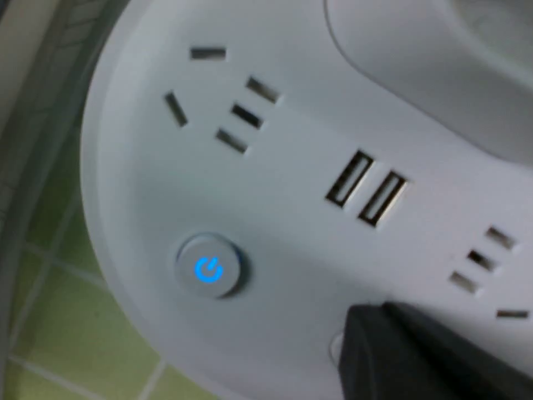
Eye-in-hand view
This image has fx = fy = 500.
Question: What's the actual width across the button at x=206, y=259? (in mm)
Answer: 15 millimetres

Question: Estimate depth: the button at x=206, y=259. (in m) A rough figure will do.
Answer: 0.12 metres

